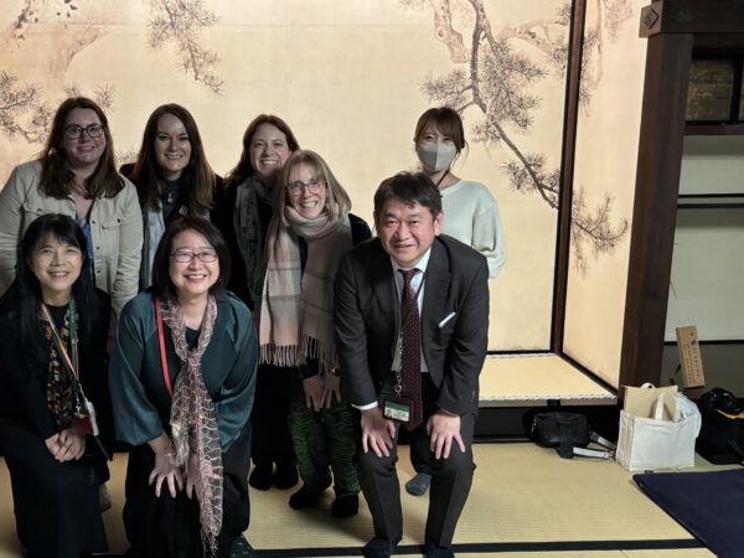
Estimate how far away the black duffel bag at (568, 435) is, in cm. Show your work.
Opposite edges: (534, 441), (612, 443)
True size ≈ 33.9 cm
Size in the image = √((612 - 534)² + (443 - 441)²) = 78 px
Focal length ≈ 720 px
Depth = focal length · true size / size in the image = 720 · 33.9 / 78 = 312.9 cm
